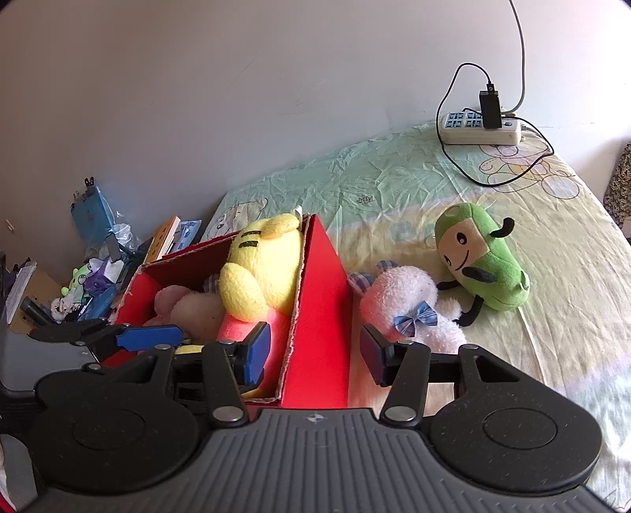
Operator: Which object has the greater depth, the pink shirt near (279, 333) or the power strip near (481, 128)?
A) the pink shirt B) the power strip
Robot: B
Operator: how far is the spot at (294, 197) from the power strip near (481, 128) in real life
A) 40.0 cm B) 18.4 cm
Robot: A
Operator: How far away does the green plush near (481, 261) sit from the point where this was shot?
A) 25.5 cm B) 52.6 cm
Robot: A
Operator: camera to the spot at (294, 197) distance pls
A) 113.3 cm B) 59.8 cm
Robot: B
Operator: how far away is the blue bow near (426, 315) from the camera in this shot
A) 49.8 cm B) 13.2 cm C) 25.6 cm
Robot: C
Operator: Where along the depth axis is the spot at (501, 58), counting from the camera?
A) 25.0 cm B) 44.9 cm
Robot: B
